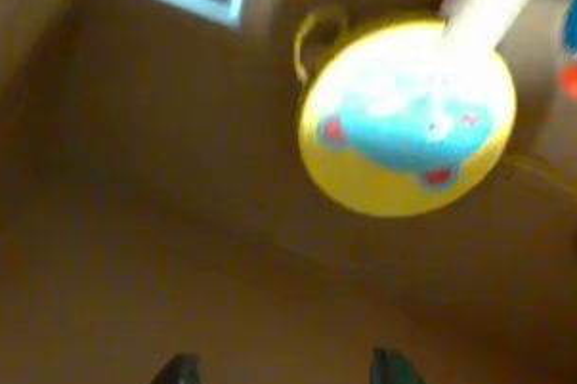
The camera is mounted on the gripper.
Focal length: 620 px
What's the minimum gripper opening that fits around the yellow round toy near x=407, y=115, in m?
Roughly 0.047m
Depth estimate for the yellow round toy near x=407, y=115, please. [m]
Roughly 0.138m
